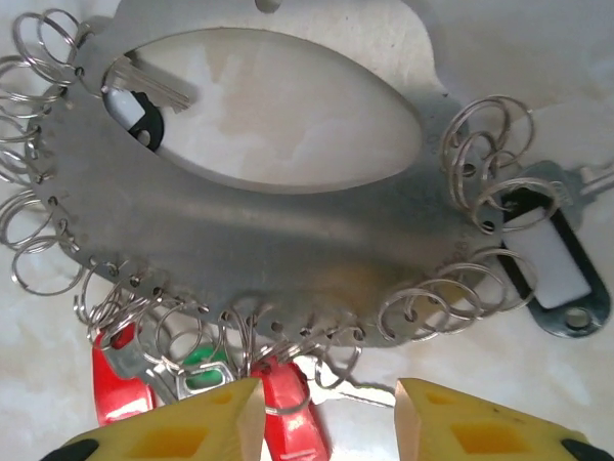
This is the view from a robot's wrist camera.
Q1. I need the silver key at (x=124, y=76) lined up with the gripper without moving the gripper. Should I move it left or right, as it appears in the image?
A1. right

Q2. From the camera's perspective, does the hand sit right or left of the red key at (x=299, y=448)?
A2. right

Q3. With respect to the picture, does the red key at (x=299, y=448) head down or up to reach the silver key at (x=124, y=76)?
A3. up

